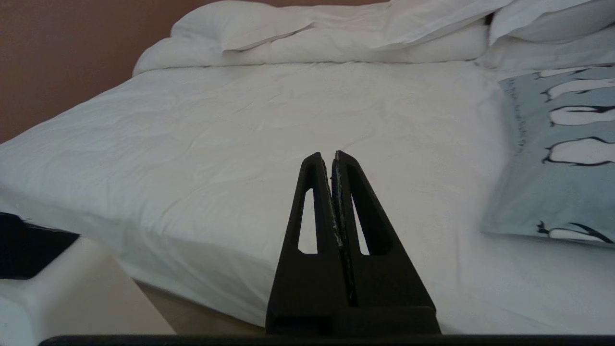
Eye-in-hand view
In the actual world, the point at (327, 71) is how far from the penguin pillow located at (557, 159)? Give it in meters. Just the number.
0.917
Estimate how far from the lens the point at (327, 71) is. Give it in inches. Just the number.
49.3
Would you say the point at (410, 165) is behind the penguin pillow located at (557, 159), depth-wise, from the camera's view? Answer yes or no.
Yes.
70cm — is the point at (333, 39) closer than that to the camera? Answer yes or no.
No.
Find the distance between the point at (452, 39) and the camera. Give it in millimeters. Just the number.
1096
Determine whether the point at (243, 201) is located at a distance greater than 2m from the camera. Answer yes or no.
No.
